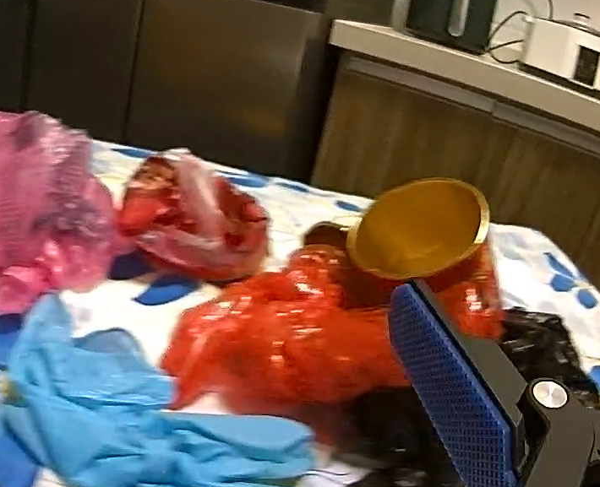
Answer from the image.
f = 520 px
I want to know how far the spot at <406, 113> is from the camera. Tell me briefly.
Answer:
Somewhere near 0.95 m.
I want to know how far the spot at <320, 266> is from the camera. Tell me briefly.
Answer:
Somewhere near 0.27 m.
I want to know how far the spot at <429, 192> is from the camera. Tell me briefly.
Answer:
Somewhere near 0.25 m.
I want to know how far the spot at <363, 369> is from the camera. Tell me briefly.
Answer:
Somewhere near 0.21 m.
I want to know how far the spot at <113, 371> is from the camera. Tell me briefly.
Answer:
Somewhere near 0.20 m.
